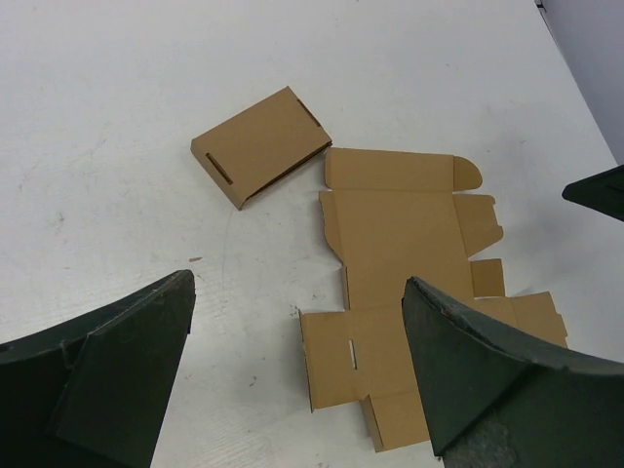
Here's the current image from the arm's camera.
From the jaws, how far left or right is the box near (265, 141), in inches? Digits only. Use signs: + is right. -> -1.8
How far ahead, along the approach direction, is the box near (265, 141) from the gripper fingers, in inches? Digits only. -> 10.0
